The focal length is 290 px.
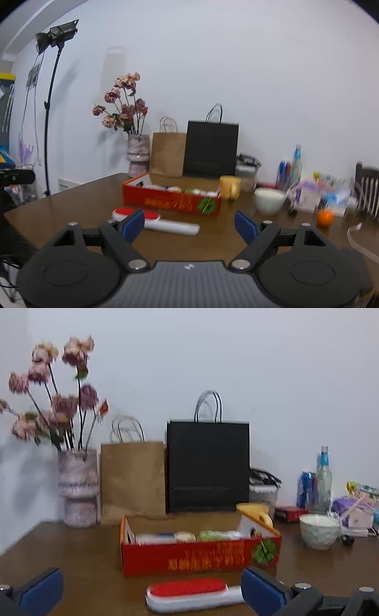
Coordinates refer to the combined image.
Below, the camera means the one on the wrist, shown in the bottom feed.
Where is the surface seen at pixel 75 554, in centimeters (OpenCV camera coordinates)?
(-26.5, 21.3, 62.5)

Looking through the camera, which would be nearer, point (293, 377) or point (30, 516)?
point (30, 516)

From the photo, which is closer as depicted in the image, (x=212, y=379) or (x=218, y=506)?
(x=218, y=506)

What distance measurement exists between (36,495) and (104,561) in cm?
49.8

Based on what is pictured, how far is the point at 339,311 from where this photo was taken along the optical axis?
3.474 ft

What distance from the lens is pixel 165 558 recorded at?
531mm

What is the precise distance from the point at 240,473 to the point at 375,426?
0.723 m

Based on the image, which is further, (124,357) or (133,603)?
(124,357)

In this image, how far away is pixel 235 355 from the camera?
100.5cm

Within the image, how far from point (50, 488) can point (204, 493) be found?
0.530 m

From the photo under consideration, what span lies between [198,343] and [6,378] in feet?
2.286

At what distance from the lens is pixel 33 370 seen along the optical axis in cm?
66.9

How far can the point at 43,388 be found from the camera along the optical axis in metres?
0.905

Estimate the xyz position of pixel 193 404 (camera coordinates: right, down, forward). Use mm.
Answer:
(16, -194, 993)

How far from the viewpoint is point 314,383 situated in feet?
3.456

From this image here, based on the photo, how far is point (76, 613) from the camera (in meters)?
0.380

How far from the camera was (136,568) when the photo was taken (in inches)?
20.53
